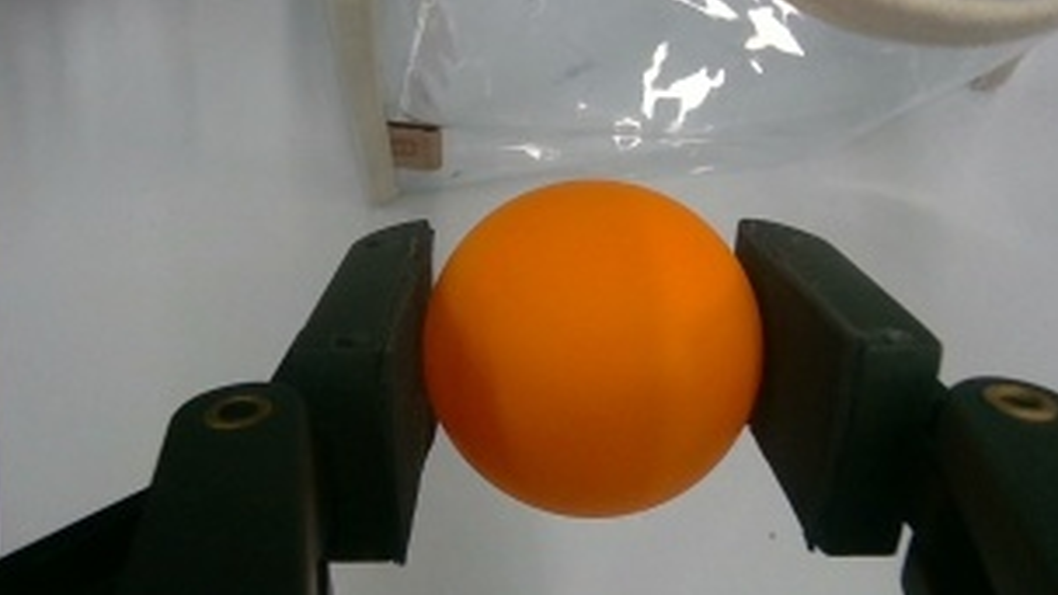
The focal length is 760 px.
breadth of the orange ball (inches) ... 1.6
